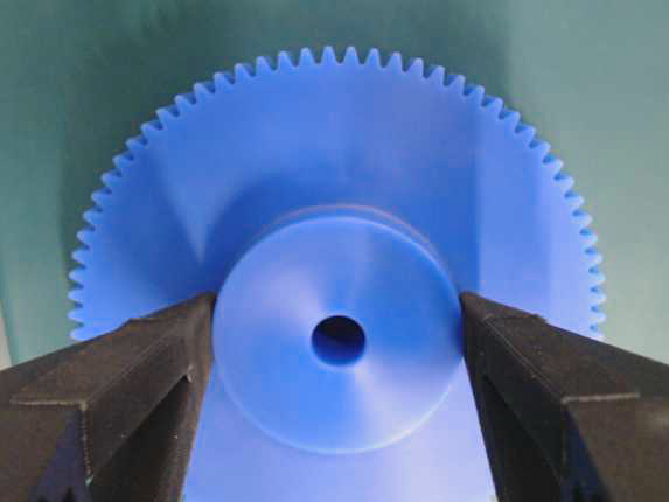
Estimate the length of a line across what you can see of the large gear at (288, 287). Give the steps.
Physical size: about 12.0 cm
Edges: (71, 291), (599, 282)
Size in the image = sqrt((599 - 71)^2 + (291 - 282)^2) = 528 px
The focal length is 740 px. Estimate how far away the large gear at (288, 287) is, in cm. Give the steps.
Depth = focal length * physical size / size in the image = 740 * 12.0 / 528 = 16.8 cm
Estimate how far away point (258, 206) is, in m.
0.16
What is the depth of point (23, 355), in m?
0.19
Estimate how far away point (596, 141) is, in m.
0.18
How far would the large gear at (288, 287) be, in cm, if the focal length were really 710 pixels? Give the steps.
Depth = focal length * physical size / size in the image = 710 * 12.0 / 528 = 16.1 cm
